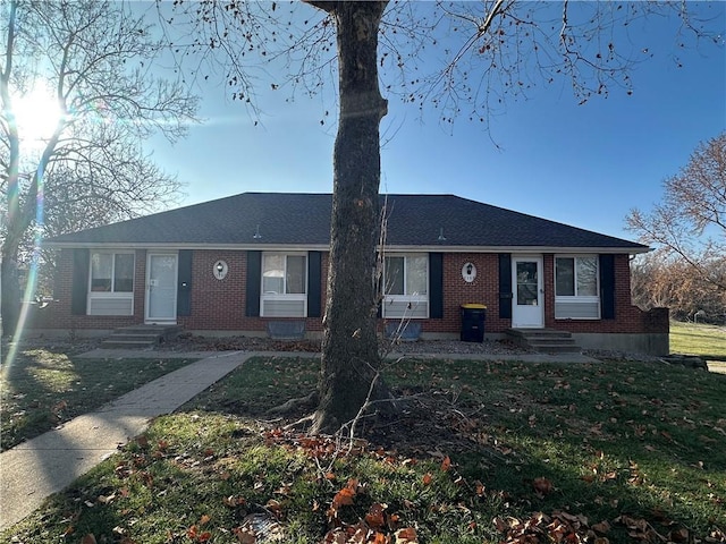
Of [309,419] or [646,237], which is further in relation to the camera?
[646,237]

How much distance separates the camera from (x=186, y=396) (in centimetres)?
586

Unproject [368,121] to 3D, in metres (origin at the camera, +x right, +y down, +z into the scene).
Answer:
(0.06, -1.66, 4.27)

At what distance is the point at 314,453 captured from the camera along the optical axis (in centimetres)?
332

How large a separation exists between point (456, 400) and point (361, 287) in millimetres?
2128

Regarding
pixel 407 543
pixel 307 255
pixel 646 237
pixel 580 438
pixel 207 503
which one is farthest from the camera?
pixel 646 237

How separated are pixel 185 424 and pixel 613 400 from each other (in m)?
5.88

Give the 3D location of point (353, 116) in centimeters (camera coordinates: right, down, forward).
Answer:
(-11, -173, 427)

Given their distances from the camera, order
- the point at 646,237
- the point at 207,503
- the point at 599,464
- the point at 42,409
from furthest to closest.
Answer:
the point at 646,237
the point at 42,409
the point at 599,464
the point at 207,503

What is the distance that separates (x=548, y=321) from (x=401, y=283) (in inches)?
185

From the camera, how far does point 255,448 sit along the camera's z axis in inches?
139

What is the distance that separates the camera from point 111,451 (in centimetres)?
391

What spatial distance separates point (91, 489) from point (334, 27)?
628cm

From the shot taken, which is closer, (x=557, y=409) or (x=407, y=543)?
(x=407, y=543)

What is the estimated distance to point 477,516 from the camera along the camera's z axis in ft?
8.73

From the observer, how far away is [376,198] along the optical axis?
4332mm

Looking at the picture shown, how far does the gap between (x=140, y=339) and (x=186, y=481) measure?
8984mm

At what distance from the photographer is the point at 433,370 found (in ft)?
25.3

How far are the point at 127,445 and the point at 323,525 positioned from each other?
2558mm

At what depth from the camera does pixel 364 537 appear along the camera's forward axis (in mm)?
2385

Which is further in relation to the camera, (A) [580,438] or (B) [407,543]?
(A) [580,438]

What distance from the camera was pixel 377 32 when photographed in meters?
4.39

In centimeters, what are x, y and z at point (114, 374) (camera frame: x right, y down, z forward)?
(-478, 197, 741)
